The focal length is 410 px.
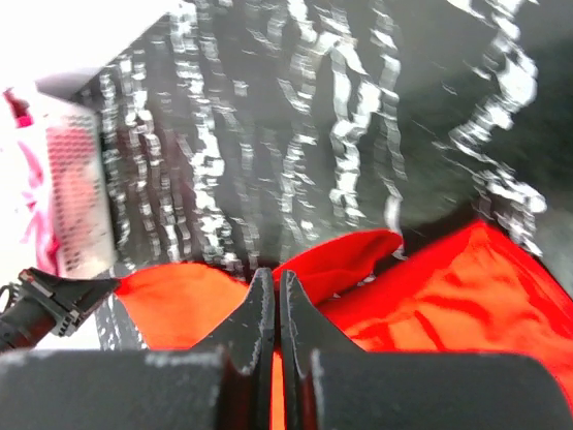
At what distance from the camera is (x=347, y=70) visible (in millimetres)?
332

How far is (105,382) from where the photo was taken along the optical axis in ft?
0.105

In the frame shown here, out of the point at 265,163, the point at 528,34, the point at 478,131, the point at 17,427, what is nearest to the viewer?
the point at 17,427

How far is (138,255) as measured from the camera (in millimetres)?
660

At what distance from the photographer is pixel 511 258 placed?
0.262 m

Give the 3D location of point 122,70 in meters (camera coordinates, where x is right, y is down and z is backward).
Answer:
(-0.246, -0.216, -0.604)

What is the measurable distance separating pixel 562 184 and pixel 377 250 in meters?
0.130

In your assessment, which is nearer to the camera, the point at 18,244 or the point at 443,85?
the point at 443,85

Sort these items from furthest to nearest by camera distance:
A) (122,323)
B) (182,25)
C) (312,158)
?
(122,323) → (182,25) → (312,158)

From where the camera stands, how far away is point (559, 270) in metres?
0.246

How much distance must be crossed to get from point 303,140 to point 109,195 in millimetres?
464

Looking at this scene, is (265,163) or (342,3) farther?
(265,163)

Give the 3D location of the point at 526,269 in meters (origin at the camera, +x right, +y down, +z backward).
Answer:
(0.153, 0.035, -0.256)

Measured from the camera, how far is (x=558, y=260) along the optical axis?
0.246 metres

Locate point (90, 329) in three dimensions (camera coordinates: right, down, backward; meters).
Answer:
(-0.439, 0.255, -0.888)

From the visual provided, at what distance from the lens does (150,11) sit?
50.6 cm

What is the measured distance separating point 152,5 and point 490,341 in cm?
50.7

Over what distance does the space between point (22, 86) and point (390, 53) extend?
597 mm

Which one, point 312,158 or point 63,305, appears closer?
point 312,158

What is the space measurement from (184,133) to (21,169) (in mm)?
287

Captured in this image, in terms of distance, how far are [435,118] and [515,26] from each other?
71mm

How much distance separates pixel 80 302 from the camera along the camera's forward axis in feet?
1.776

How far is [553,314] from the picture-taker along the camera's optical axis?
0.811 feet
